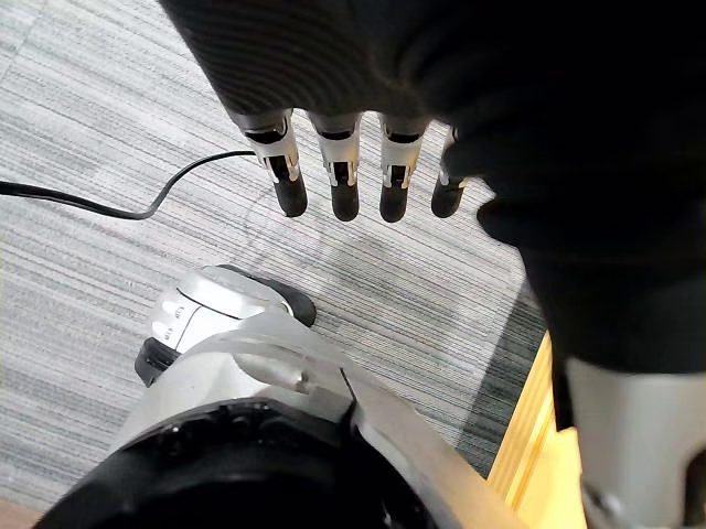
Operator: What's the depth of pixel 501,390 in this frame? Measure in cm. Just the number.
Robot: 61.5
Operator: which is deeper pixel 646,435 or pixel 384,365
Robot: pixel 384,365
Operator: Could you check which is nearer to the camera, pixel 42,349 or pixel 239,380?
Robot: pixel 239,380
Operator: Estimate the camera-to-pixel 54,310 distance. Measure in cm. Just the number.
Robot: 48.3
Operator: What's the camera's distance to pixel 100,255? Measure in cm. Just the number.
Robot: 49.6
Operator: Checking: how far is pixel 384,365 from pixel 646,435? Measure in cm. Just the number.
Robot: 53.2
